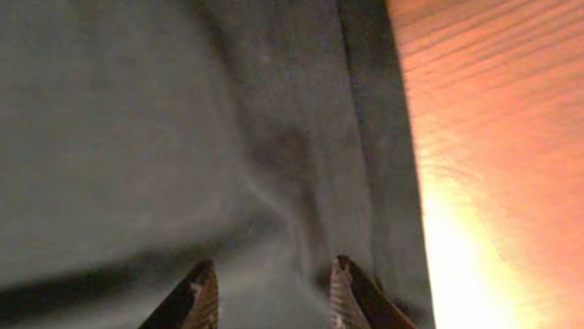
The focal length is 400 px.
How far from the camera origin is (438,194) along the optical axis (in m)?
0.16

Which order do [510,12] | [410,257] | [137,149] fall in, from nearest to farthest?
[510,12]
[137,149]
[410,257]

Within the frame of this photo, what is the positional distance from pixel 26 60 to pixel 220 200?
0.09m

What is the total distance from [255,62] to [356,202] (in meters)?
0.07

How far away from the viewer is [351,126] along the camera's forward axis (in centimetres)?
15.0

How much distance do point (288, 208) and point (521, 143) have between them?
9.4cm

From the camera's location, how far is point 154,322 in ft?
0.22

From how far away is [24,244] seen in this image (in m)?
0.19

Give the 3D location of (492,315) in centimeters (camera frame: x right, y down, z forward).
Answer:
(9.6, 7.2, 19.7)

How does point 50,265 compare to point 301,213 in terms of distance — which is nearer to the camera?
point 301,213

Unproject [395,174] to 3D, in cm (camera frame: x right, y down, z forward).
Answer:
(4.1, 0.4, 16.0)

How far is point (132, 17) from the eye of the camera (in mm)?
132

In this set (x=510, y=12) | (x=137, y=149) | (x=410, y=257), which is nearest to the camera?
(x=510, y=12)

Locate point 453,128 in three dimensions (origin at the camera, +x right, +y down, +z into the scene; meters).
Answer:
(0.060, -0.014, 0.149)

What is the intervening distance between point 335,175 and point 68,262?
0.462 ft

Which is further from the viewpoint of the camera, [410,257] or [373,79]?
[410,257]

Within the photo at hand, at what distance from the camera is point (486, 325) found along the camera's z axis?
0.20 m

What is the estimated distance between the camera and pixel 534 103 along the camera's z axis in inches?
5.63

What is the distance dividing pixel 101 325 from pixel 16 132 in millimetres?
119

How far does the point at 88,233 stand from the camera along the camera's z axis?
184 mm

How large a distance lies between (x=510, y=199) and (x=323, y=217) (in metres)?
0.08

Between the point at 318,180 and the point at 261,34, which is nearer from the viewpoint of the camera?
the point at 261,34

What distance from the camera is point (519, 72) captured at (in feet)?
0.45
